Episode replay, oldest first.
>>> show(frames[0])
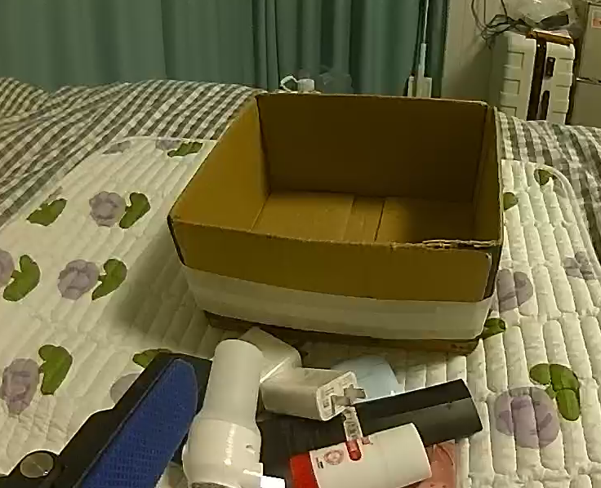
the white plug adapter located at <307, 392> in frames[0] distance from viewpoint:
29.9 cm.
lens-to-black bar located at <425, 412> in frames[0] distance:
30.0 cm.
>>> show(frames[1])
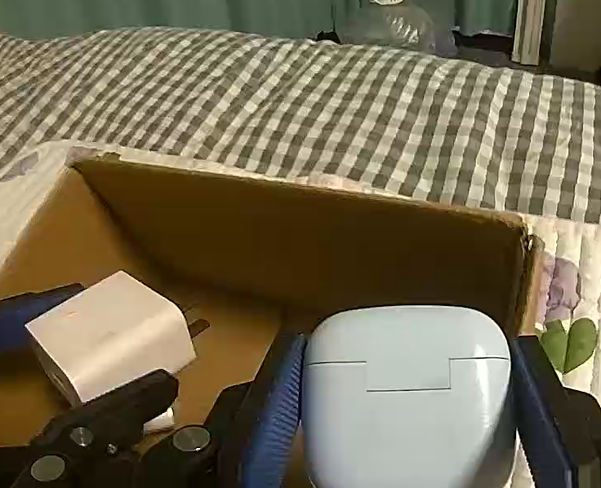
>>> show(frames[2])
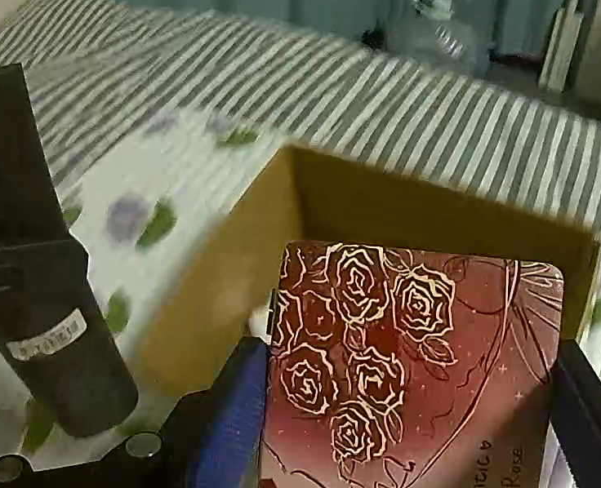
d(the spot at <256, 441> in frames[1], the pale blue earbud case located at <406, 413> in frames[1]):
3.6 cm.
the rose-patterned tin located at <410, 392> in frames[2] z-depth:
11.0 cm.
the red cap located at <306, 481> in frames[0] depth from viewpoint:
25.9 cm.
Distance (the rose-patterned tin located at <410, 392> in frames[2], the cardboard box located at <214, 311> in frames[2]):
24.0 cm.
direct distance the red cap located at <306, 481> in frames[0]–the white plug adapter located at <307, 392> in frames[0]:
5.8 cm.
